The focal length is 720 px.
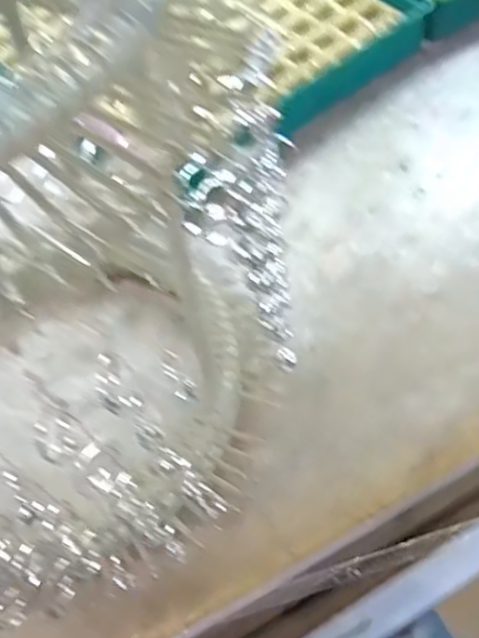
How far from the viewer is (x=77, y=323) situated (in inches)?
17.28

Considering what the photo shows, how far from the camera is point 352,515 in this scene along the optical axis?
347 millimetres

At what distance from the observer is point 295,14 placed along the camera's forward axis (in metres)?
0.593

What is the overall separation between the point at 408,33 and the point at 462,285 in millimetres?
226

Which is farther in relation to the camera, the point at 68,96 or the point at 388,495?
the point at 388,495

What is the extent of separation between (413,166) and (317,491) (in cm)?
25.1

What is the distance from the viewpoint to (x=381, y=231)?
0.466 meters

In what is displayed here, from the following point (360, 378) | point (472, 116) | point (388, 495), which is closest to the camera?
point (388, 495)

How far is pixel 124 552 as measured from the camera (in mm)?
333

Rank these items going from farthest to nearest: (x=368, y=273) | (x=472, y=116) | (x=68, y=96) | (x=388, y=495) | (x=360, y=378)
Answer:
(x=472, y=116) > (x=368, y=273) > (x=360, y=378) > (x=388, y=495) > (x=68, y=96)

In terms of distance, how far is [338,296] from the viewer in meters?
0.433

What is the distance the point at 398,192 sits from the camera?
488 millimetres

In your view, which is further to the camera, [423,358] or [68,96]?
[423,358]

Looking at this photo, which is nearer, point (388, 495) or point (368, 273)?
point (388, 495)

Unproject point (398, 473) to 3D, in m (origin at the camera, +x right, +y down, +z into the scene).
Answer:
(0.081, 0.079, 0.357)

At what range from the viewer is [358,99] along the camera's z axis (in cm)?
54.4

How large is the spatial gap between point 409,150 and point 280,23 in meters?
0.158

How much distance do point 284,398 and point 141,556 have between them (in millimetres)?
114

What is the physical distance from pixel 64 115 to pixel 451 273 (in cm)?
29.7

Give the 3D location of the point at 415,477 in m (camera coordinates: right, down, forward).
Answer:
(0.089, 0.080, 0.355)

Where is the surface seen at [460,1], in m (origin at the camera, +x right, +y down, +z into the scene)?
(0.169, -0.239, 0.574)

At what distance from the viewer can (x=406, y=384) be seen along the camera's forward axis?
1.281ft

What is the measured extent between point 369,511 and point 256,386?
93 millimetres
